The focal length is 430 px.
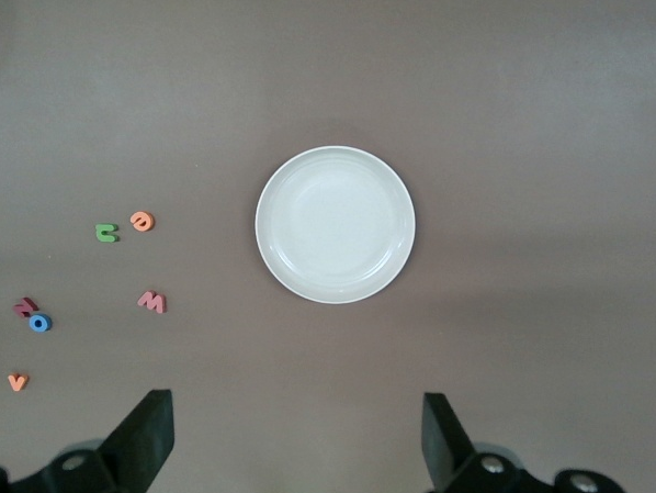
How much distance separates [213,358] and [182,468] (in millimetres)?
191

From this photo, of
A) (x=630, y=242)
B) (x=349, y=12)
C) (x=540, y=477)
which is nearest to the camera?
(x=349, y=12)

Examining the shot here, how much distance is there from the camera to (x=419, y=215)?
0.55 m

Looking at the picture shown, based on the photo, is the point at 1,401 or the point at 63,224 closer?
the point at 63,224

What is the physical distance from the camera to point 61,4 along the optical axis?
0.51 metres

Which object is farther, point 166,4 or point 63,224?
point 63,224

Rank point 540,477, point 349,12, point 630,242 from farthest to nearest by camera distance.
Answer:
point 540,477 > point 630,242 > point 349,12

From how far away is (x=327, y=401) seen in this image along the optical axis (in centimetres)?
60.5

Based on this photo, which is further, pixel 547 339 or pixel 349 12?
pixel 547 339

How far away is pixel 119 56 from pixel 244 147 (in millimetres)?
185

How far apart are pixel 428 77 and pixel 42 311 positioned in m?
0.60

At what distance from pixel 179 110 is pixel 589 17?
1.646 feet

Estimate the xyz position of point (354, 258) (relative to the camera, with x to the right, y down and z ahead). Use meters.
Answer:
(0.035, 0.016, 0.556)

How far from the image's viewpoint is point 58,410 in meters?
0.62

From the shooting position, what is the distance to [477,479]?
9.9cm

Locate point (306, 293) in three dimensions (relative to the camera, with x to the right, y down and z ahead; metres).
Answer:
(-0.028, 0.061, 0.553)

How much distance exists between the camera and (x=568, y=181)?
531mm

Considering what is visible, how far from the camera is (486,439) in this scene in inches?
23.96

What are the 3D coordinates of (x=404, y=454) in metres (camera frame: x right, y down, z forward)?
(0.112, 0.305, 0.619)

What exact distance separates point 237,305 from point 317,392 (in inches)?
6.63

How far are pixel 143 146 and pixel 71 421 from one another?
42.1cm

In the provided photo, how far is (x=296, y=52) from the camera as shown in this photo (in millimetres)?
508

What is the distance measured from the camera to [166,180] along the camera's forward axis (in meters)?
0.55
